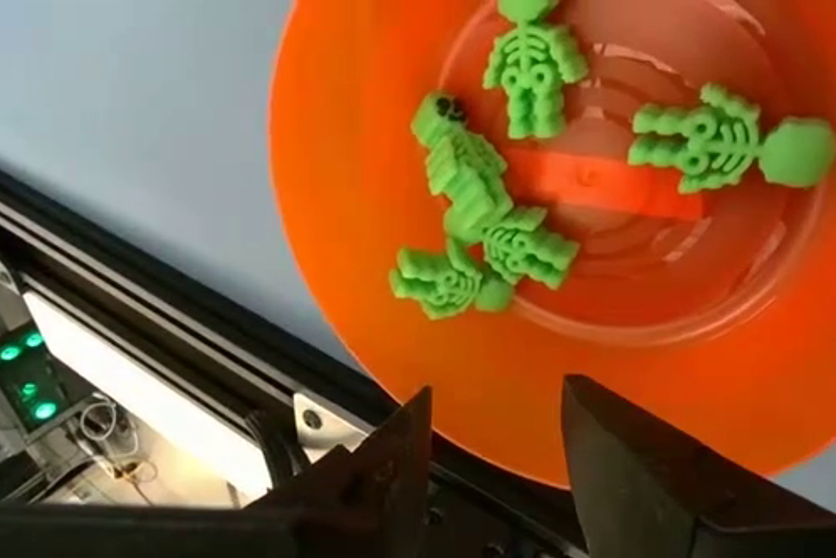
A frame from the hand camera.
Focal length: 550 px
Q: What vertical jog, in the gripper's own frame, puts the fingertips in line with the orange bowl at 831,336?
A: 0.7 in up
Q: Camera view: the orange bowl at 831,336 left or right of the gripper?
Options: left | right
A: right
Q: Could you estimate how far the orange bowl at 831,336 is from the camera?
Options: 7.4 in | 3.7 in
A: 3.7 in
